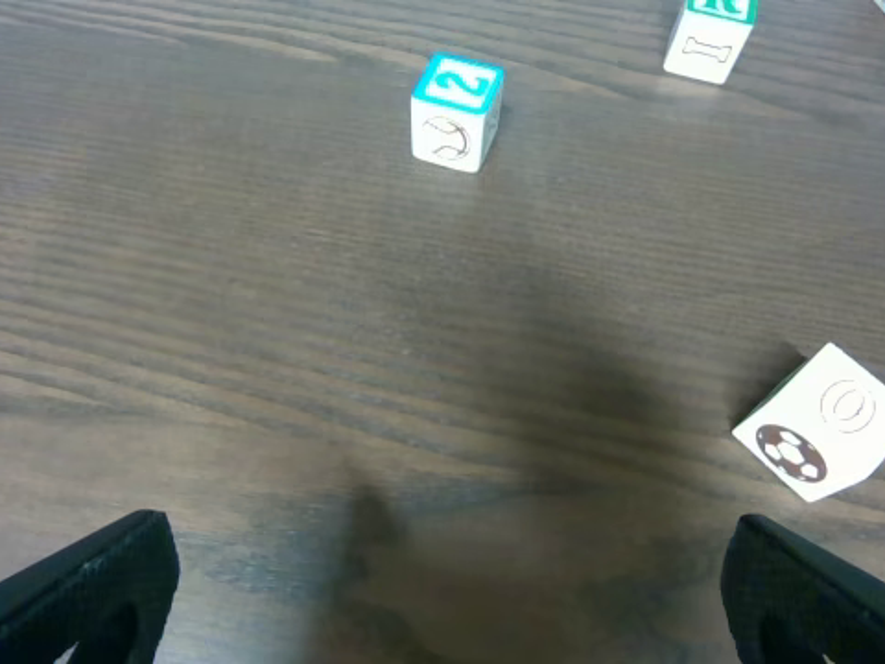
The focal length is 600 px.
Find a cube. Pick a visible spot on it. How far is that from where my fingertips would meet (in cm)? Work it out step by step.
Where the fingertips would meet: pixel (440, 544), depth ≈ 9.5 cm
Cube: pixel (460, 89), depth ≈ 22.5 cm
Ahead = object depth − fingertip depth = 22.5 − 9.5 = 13.0 cm
Right of the fingertips ≈ 0.6 cm
Down from the fingertips ≈ -12.5 cm
Distance = √(ahead² + right² + down²) = √(13.0² + 0.6² + (-12.5)²) = 18.0 cm
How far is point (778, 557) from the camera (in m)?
0.081
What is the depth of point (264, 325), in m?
0.209
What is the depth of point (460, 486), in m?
0.184
